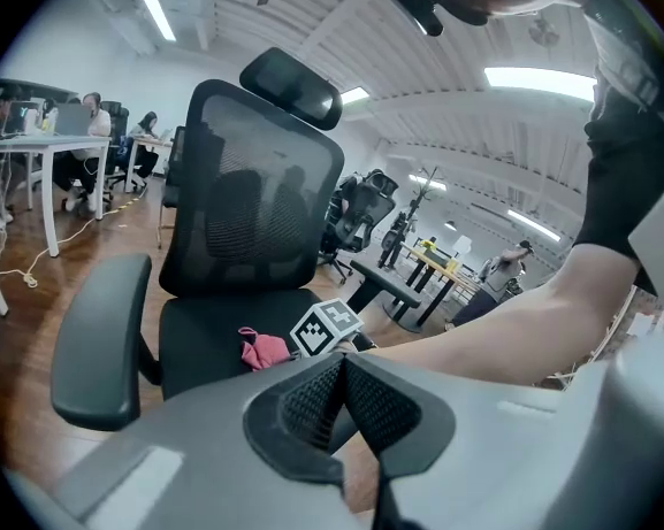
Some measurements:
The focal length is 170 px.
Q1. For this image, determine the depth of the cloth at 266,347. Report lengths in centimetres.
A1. 33.8 centimetres.

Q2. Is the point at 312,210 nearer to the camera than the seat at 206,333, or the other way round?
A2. The seat at 206,333 is closer to the camera.

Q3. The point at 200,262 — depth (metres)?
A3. Estimated at 0.362 metres.

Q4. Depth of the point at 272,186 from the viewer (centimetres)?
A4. Somewhere near 42.3 centimetres.

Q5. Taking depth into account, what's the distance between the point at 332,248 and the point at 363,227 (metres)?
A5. Around 0.464 metres.

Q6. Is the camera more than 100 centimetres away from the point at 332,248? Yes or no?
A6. yes

